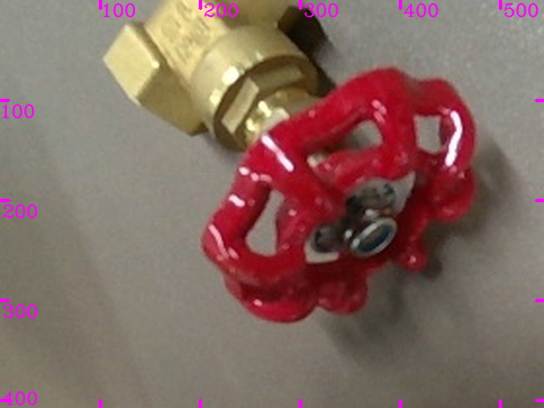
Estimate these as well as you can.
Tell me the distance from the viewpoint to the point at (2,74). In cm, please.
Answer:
Roughly 20.1cm from the viewpoint.
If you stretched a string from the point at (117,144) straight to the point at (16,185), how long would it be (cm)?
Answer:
Around 3.3cm, point to point.
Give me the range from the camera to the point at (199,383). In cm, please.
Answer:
It's roughly 17.7cm from the lens.
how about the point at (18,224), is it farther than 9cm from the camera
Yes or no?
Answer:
Yes.
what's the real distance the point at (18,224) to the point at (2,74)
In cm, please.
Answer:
They're about 3.7cm apart.
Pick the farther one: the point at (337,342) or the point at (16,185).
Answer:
The point at (16,185) sits farther back.
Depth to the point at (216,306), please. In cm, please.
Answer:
Looks like 17.4cm.
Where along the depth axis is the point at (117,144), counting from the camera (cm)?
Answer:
It's about 18.5cm away.
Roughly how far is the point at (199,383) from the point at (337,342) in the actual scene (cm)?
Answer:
They're about 3.7cm apart.
